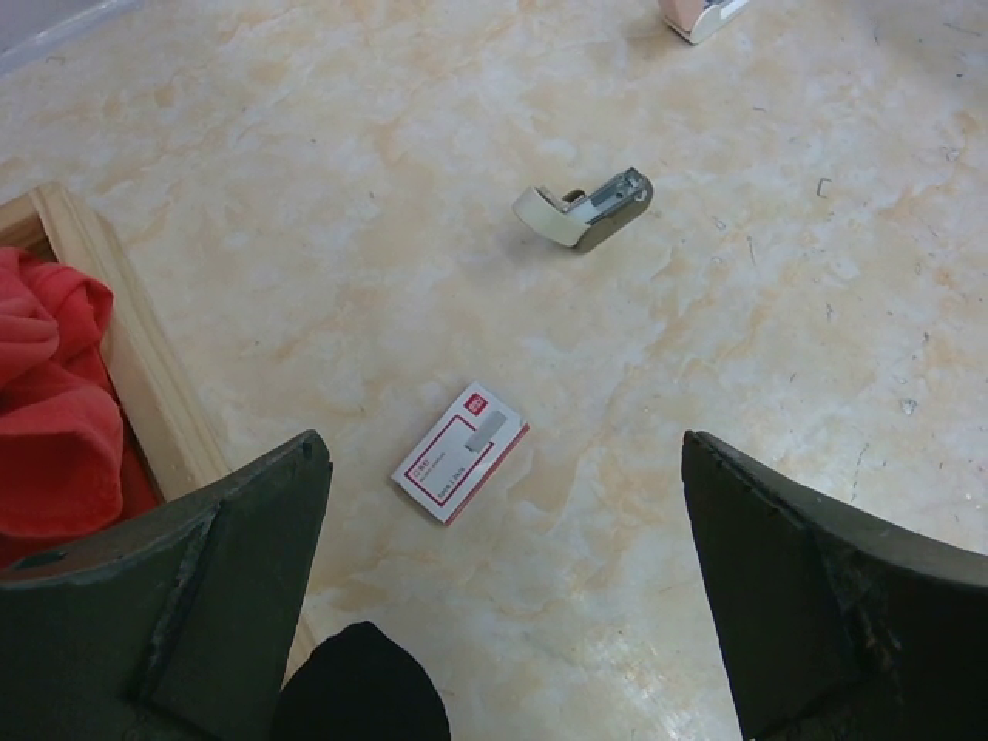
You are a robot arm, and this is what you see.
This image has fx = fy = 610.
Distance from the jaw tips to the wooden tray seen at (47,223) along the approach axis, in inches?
7.4 in
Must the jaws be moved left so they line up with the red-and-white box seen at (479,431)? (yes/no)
yes
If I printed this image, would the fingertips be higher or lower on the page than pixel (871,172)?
lower
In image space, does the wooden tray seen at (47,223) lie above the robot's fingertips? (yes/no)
yes
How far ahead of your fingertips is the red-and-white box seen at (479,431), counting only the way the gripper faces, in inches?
3.9 in
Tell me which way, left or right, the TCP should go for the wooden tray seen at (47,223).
left
